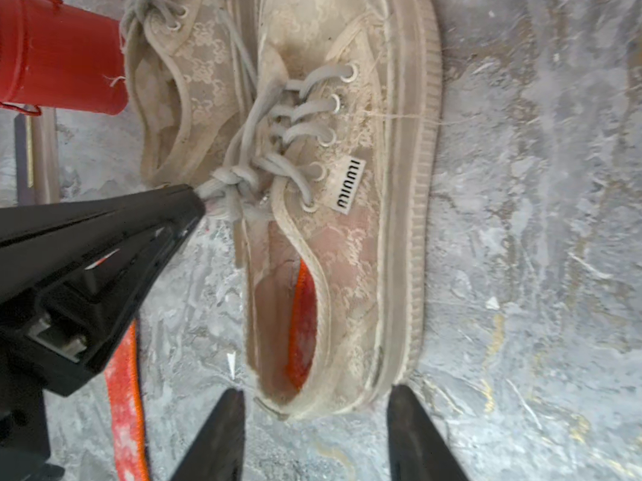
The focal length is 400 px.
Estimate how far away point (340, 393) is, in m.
0.189
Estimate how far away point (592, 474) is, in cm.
17.7
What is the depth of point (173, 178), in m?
0.227
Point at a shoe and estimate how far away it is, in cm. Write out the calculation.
Location: (340, 126)
Opposite edges: (227, 156), (430, 171)
Span in pixels = sqrt((430 - 227)^2 + (171 - 156)^2) = 204 px
Actual span: about 10.5 cm
Depth = focal length * actual span / span in pixels = 400 * 10.5 / 204 = 20.6 cm
